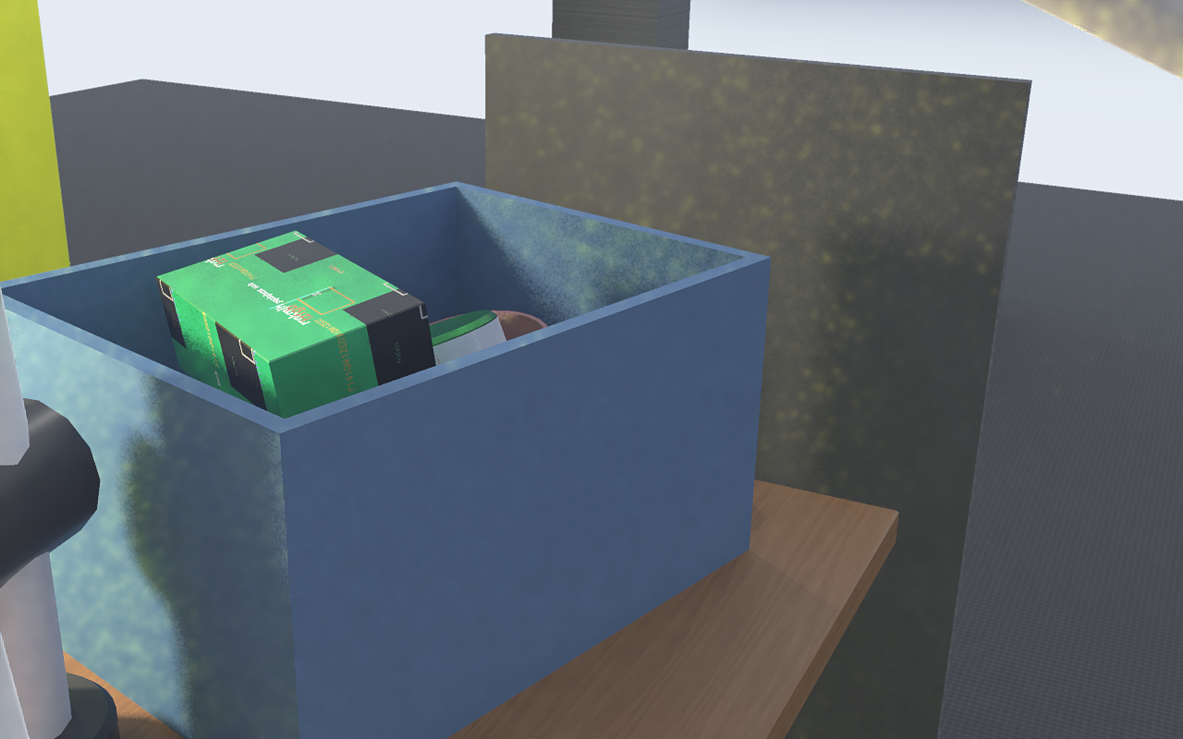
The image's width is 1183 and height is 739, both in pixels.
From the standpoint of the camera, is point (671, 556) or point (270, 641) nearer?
point (270, 641)

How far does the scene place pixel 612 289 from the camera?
0.977 meters

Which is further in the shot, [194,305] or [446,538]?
[194,305]

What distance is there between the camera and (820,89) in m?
1.278

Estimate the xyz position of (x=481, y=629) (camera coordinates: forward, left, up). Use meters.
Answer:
(0.756, 0.062, -0.147)

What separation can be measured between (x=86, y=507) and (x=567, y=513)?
10.47 inches

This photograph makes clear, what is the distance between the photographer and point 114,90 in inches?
255.04

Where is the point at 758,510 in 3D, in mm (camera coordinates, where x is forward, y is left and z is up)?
(1029, -128, -108)

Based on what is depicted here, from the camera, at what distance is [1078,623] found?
215.0cm

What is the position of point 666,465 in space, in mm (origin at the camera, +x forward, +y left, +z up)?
(859, -48, -61)

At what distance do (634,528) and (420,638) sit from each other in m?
0.182

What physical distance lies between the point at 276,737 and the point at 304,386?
184mm

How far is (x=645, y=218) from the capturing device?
1.401 m

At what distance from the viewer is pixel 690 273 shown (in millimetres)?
925

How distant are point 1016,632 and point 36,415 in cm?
177.9

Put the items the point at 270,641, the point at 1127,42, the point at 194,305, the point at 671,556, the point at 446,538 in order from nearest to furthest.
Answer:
the point at 1127,42 → the point at 270,641 → the point at 446,538 → the point at 194,305 → the point at 671,556

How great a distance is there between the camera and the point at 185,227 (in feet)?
13.855

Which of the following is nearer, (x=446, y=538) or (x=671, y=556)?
(x=446, y=538)

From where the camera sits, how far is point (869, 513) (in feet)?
3.378

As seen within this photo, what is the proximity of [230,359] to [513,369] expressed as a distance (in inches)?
6.73

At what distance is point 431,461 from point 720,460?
278mm

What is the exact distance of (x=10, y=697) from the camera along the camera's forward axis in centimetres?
43.4

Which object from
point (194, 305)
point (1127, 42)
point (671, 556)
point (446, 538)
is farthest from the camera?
point (671, 556)
